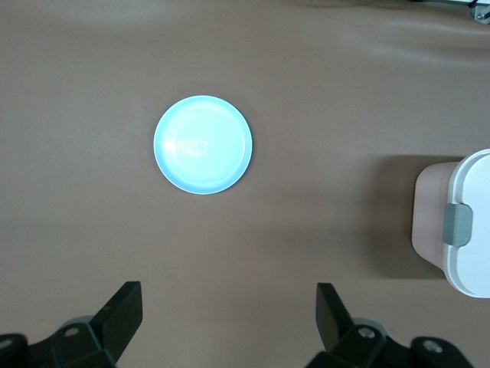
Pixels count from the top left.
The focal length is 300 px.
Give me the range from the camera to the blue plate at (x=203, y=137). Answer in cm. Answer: 57.2 cm
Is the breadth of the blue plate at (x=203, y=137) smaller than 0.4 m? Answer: Yes
